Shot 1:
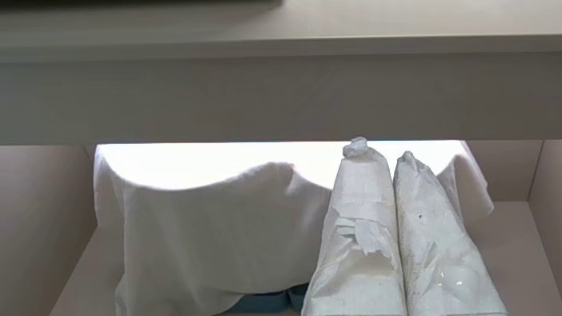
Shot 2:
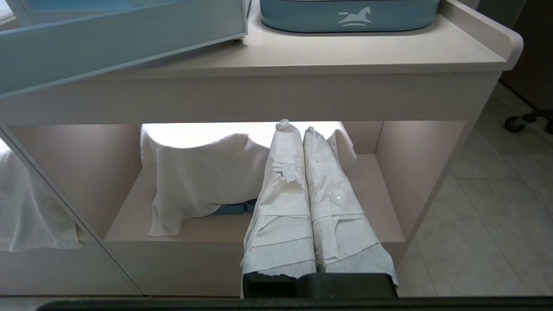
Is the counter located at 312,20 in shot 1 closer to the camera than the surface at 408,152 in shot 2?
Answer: Yep.
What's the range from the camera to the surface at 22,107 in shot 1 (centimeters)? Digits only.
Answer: 49.7
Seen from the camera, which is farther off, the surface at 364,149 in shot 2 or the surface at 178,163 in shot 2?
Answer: surface at 364,149 in shot 2
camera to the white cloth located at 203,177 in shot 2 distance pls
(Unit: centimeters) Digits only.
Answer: 71.4
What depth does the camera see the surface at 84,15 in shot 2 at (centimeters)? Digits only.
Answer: 45.5
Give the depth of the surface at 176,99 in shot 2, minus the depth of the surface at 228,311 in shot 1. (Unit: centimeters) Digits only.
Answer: -36.0
